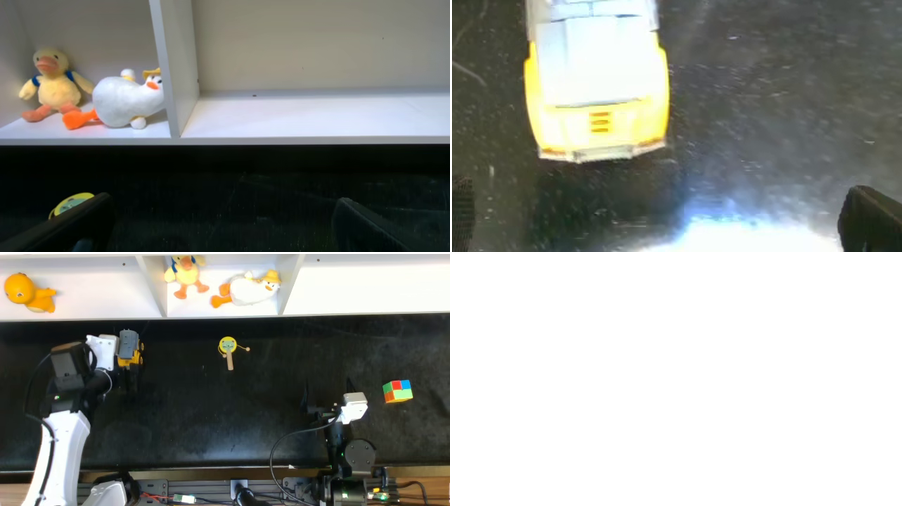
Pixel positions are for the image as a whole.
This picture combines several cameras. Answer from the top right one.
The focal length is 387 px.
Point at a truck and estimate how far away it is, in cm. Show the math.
Location: (592, 50)
Edge pixels: (526, 23), (657, 10)
Apparent span = √((657 - 526)² + (23 - 10)²) = 132 px
Physical span ≈ 4.8 cm
Distance = focal length · physical span / apparent span = 387 · 4.8 / 132 = 14.1 cm
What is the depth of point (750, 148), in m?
0.20
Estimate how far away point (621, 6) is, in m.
0.14
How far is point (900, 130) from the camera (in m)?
0.21
